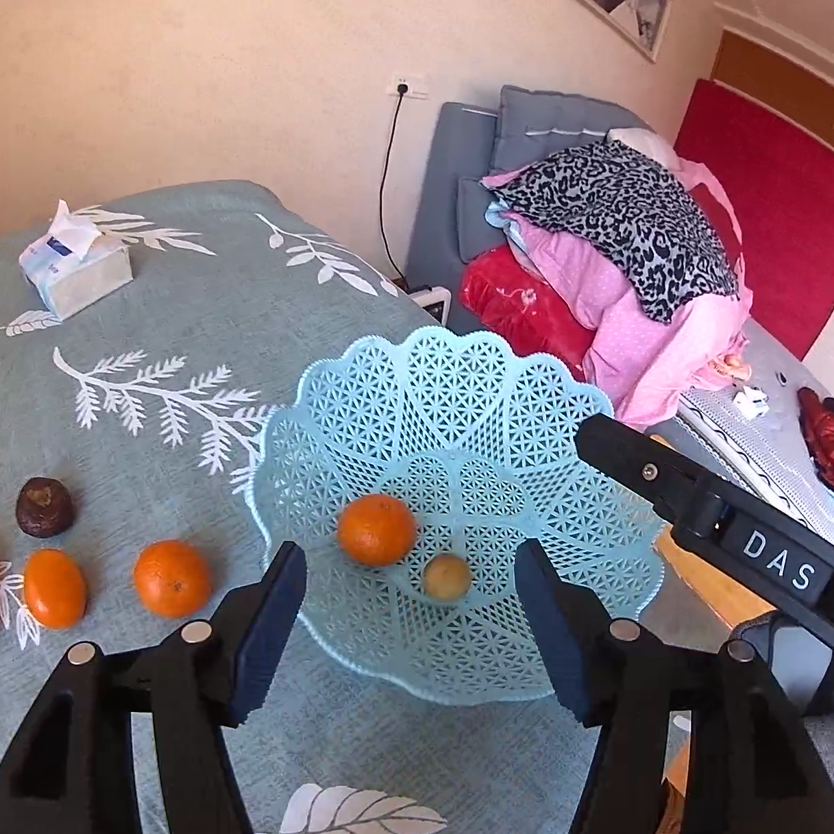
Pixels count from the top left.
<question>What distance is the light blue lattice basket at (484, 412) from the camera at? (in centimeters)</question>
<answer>It's roughly 28.2 centimeters from the lens.</answer>
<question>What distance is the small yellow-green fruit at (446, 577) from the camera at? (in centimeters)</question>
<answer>It's roughly 20.8 centimeters from the lens.</answer>
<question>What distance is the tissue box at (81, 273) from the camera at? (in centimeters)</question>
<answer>It's roughly 27.6 centimeters from the lens.</answer>
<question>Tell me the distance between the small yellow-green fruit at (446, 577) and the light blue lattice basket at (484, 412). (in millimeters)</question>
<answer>120 millimeters</answer>
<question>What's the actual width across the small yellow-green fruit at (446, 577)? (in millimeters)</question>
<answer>I'd say 26 millimeters.</answer>
